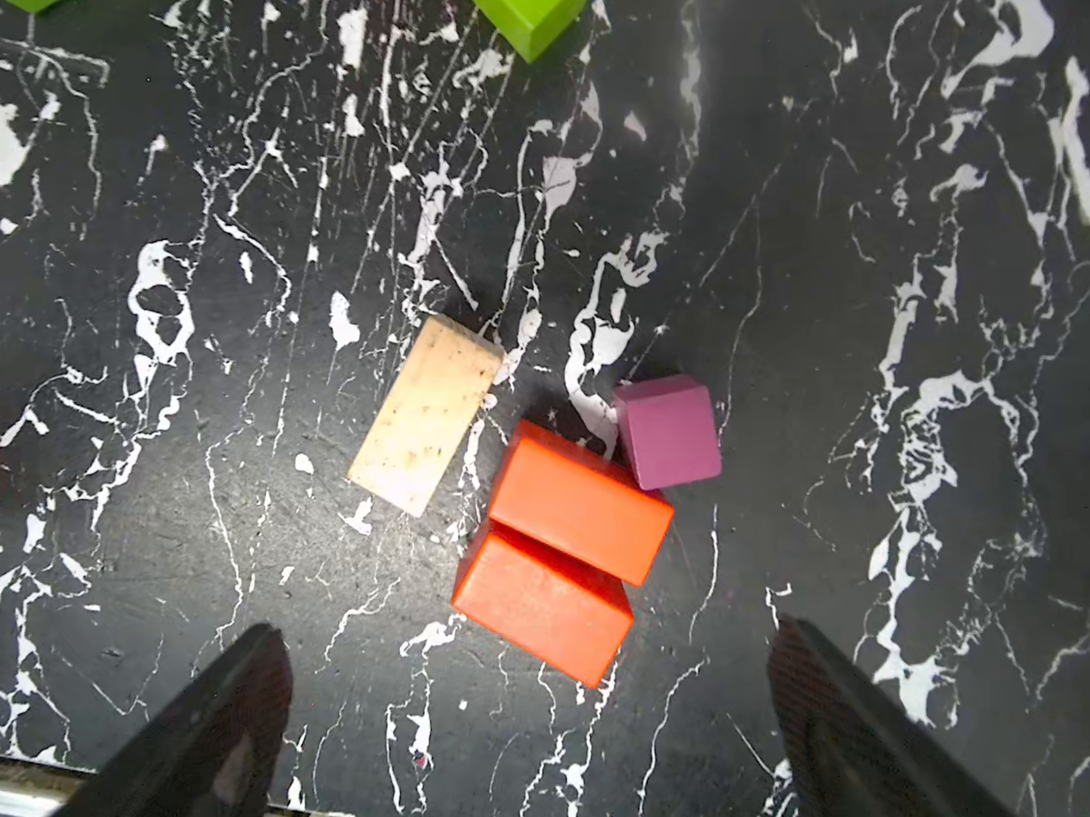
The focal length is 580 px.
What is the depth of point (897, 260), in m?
0.228
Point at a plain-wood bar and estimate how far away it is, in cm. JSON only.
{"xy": [426, 414], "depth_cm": 19.8}
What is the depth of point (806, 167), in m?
0.226
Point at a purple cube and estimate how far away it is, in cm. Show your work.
Pixel: (668, 430)
Edge pixels: (620, 440), (715, 421)
Span in the image = √((715 - 620)² + (440 - 421)²) = 97 px
Real span ≈ 3.3 cm
Distance = focal length · real span / span in the image = 580 · 3.3 / 97 = 19.7 cm
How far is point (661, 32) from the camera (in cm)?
22.2
